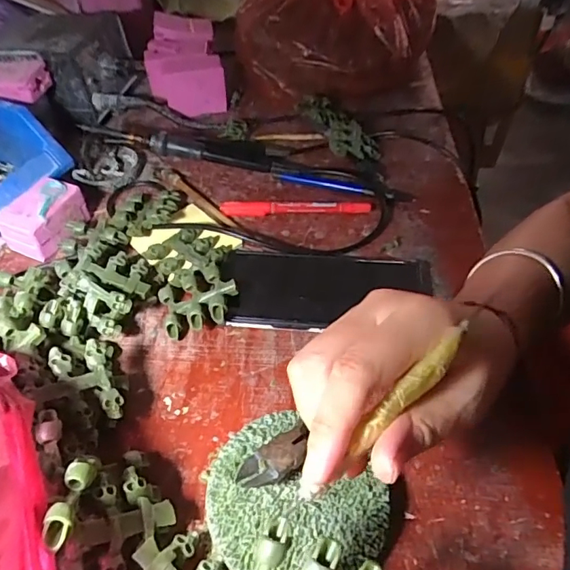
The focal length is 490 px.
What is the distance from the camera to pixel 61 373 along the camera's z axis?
0.967 feet

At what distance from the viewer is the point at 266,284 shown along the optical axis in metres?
0.397

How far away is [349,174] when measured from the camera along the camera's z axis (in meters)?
0.502

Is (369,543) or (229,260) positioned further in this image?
(229,260)

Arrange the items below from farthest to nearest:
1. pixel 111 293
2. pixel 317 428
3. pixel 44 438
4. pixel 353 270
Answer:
pixel 353 270
pixel 111 293
pixel 44 438
pixel 317 428

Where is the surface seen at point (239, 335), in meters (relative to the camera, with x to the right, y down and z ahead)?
(-0.036, 0.040, 0.375)

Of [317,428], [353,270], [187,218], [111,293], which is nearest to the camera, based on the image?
[317,428]

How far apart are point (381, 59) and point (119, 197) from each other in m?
0.323

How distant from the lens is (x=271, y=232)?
45.7cm

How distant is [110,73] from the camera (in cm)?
56.4

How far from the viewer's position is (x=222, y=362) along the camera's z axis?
35.9 centimetres

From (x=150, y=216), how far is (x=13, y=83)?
218 mm

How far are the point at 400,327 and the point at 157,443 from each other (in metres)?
0.192

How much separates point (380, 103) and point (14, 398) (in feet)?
1.705

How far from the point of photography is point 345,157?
0.502 m

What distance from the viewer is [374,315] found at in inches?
8.82

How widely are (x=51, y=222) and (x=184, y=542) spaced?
295 millimetres

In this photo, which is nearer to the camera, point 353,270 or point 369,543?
point 369,543

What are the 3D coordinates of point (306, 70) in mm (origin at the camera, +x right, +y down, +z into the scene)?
(23, -239, 566)

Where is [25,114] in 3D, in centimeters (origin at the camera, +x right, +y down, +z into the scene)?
(-24.3, -15.9, 45.3)

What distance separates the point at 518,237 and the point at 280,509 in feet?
0.902

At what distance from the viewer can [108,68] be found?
557 mm

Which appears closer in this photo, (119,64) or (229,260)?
(229,260)
